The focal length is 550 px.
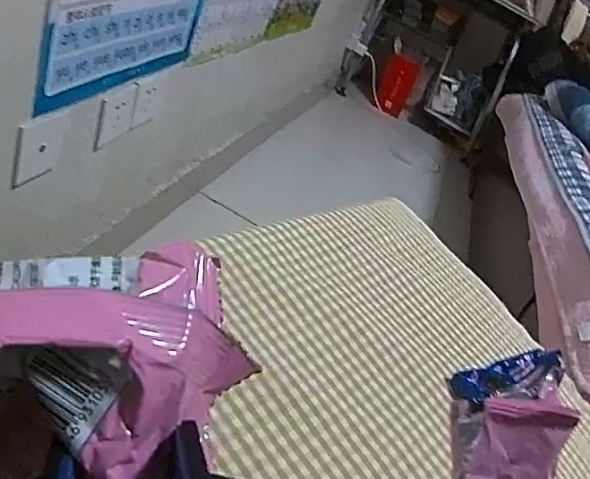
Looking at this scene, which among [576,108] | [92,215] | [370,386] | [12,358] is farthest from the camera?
[576,108]

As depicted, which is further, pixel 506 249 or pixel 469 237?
pixel 469 237

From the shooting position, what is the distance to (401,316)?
487 mm

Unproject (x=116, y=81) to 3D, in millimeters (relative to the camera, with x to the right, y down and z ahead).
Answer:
(-249, -237, 760)

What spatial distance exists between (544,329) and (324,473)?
57.4 centimetres

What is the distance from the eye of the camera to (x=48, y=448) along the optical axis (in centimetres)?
9.5

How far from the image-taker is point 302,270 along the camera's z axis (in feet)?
1.55

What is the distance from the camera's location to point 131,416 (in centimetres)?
9.9

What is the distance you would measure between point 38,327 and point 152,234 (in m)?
1.11

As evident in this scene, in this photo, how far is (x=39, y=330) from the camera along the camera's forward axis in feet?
0.28

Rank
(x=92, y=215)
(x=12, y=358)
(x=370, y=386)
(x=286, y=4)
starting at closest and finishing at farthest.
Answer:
(x=12, y=358)
(x=370, y=386)
(x=92, y=215)
(x=286, y=4)

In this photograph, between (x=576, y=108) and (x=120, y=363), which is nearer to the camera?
(x=120, y=363)

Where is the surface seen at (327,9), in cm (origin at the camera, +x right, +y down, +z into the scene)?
(14.4, -74.7, 171.3)

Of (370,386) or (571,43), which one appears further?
(571,43)

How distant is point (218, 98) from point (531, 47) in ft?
5.54

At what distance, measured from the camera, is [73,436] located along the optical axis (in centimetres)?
9.4

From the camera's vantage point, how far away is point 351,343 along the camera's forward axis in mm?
428

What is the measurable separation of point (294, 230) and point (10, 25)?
1.179 ft

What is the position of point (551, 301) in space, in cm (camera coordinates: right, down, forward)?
(41.2, 8.1, 80.2)

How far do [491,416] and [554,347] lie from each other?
0.60m

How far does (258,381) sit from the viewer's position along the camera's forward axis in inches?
14.03

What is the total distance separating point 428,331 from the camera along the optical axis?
1.603 feet

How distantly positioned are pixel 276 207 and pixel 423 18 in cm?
157.5
